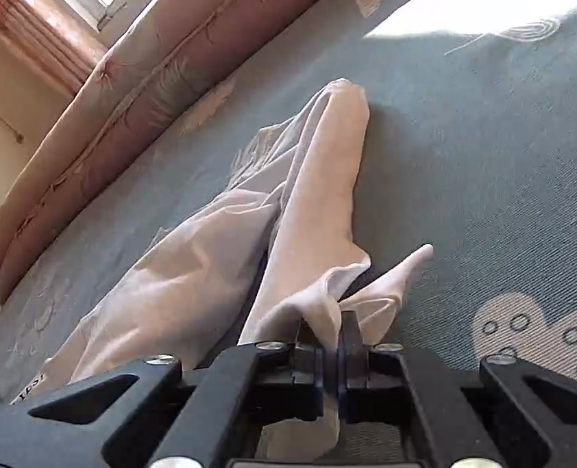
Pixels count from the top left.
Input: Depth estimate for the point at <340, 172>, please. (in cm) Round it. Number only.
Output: 32
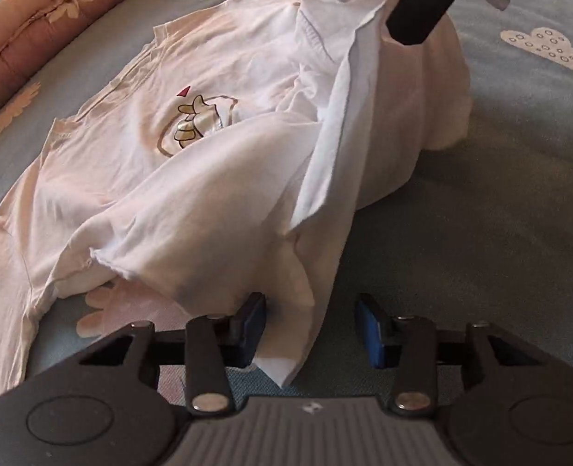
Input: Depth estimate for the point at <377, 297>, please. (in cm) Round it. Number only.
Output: 16
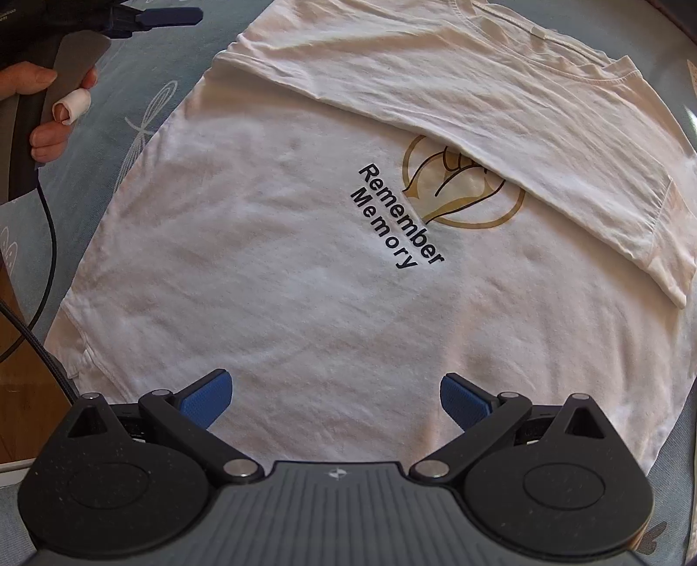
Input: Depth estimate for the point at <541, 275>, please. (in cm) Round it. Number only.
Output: 16
